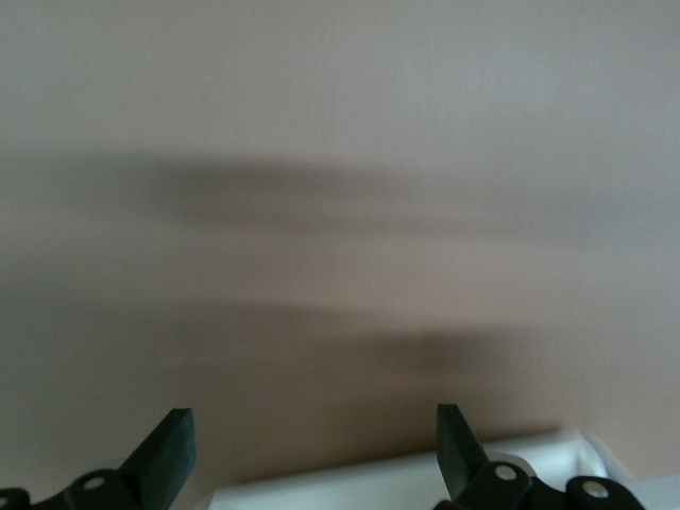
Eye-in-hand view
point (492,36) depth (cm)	21.2
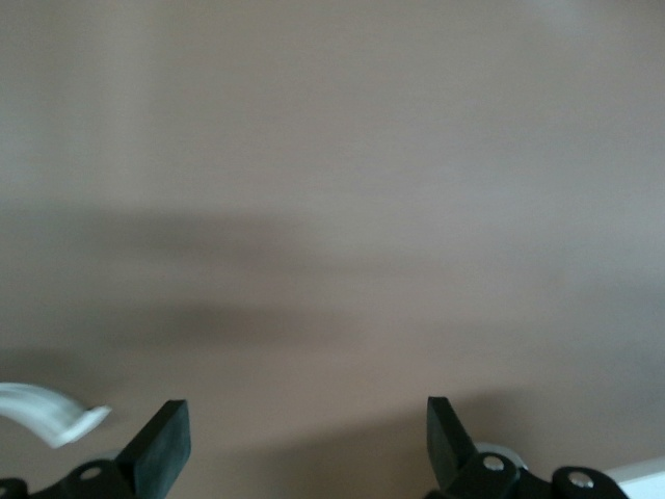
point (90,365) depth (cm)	34.0
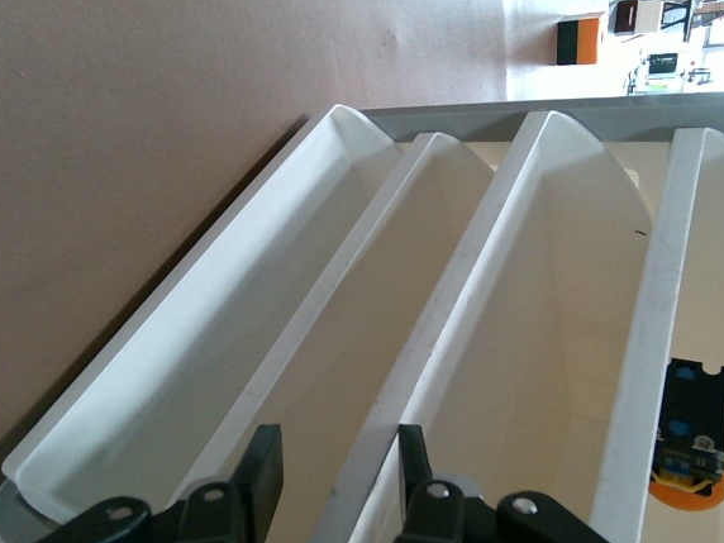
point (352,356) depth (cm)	23.1
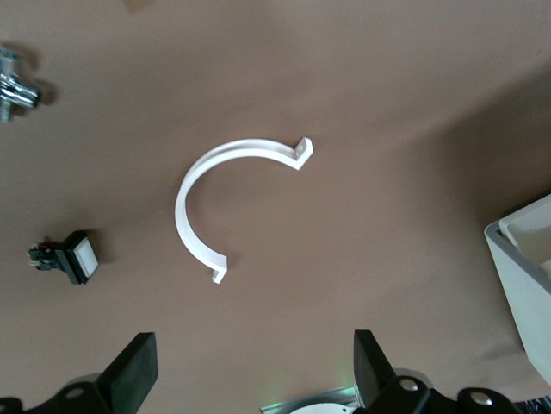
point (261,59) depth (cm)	29.5
